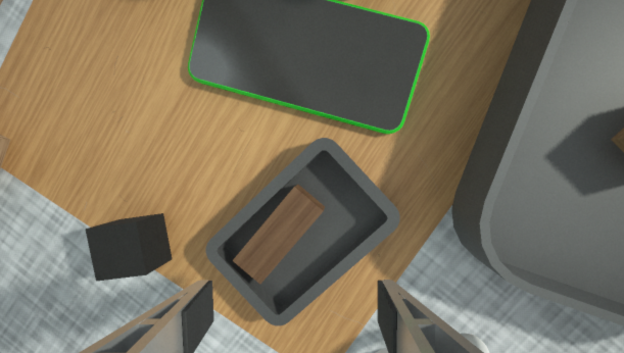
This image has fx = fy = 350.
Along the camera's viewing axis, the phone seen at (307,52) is 229 millimetres out.
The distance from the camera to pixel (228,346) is 254 millimetres.
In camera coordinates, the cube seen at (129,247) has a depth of 220 millimetres.
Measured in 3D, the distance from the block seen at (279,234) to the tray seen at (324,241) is 35 millimetres.
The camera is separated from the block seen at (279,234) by 222 millimetres.
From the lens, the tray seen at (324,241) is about 240 millimetres away.
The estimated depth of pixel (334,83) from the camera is 229 millimetres.
